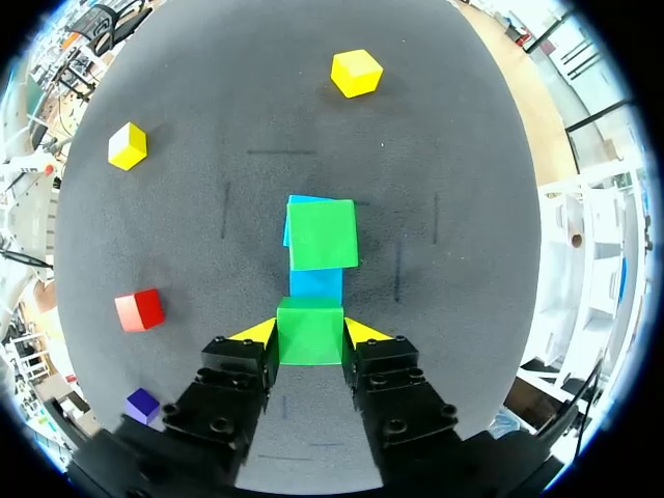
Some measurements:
Question: Which way along the image's horizontal axis does the green cube near column 322, row 227 need to go to meet the red cube near column 139, row 308? Reply with left or right. Answer in JSON.
Answer: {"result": "left"}

Question: In camera-relative terms, what left/right, up/down and forward/back movement carries the yellow cube near column 356, row 75 to the position of the red cube near column 139, row 308? [meters] Count right and up and forward as positive. Answer in JSON.
Answer: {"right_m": -0.163, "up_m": -0.176, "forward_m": -0.011}

Question: Using the red cube near column 139, row 308 as the origin, is the green cube near column 322, row 227 up or down along the image's vertical axis? Answer in JSON.
Answer: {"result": "up"}

